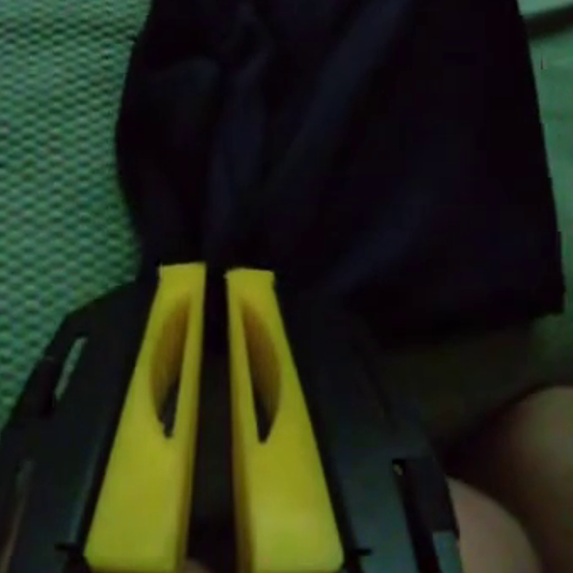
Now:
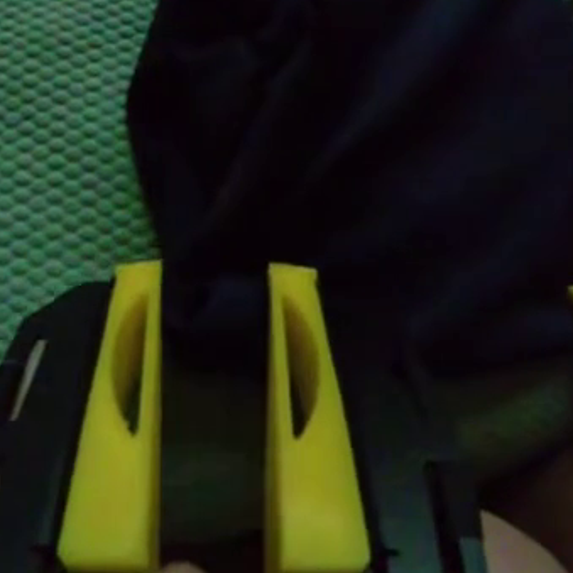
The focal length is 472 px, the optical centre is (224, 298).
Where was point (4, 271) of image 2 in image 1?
[18, 295]
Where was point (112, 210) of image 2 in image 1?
[106, 240]
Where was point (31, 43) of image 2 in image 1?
[27, 99]
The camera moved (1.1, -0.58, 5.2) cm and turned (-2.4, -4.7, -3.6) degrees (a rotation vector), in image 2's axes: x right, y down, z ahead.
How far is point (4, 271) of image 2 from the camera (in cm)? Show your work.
Match in image 1: (18, 295)
Lens distortion: too large to triangulate
Estimated depth: about 21.7 cm
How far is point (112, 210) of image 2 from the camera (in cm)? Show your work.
Match in image 1: (106, 240)
Lens distortion: small
Without the rotation = (106, 240) rotated by (2.4, 4.7, 3.6) degrees = (150, 215)
Disparity in x = 150 - 112 = 38 px
Pixels from centre = 150 - 224 = -74 px
Depth = (focal length * move right - pixels from centre * move ahead) / disparity = (472 * 1.1 - (-74) * 5.2) / 38 = (519.2 - (-384.8)) / 38 = 904 / 38 = 23.8 cm
